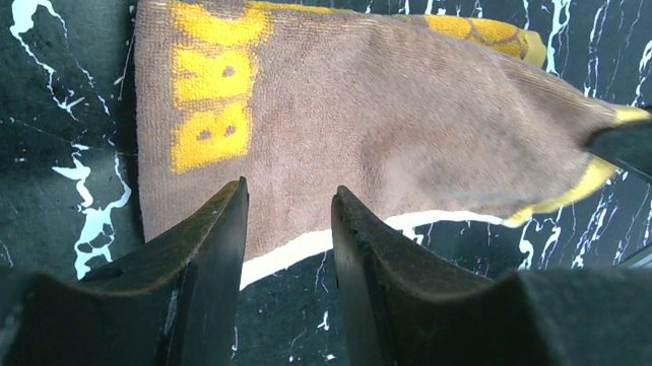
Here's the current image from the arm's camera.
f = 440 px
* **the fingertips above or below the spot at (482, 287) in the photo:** Above.
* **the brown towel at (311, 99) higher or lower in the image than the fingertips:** Higher.
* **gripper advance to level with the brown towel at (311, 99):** 60 mm.
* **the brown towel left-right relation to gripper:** Right.
